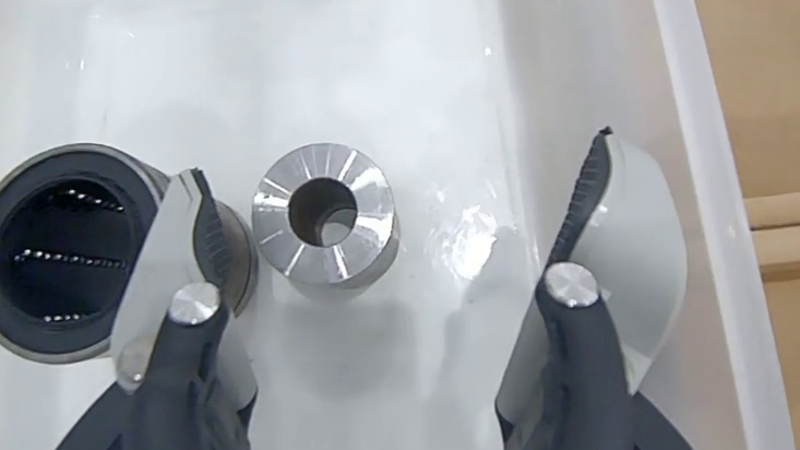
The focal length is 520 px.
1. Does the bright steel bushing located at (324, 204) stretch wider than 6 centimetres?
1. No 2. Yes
1
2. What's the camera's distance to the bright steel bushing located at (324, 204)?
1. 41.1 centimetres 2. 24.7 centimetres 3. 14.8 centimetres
3
